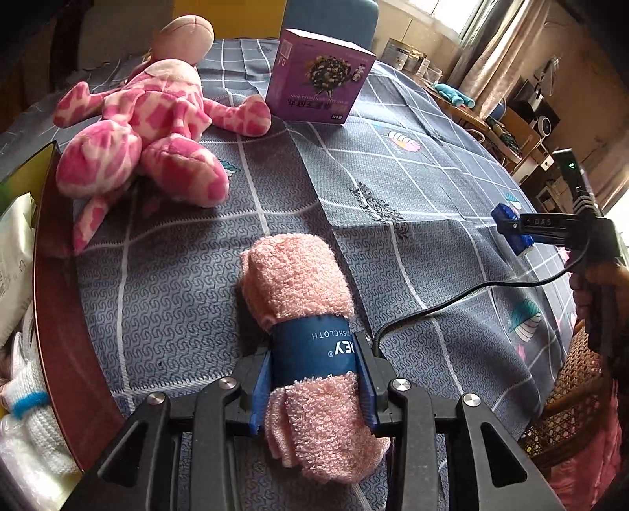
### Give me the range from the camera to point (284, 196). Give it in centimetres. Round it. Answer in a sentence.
By my estimate, point (284, 196) is 18 centimeters from the camera.

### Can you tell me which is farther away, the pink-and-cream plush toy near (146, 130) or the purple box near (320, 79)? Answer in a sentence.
Comparing how far the pink-and-cream plush toy near (146, 130) and the purple box near (320, 79) are from the camera, the farther is the purple box.

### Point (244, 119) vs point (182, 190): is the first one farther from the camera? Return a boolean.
True

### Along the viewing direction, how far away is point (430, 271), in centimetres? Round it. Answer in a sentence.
The distance from the camera to point (430, 271) is 18 centimeters.

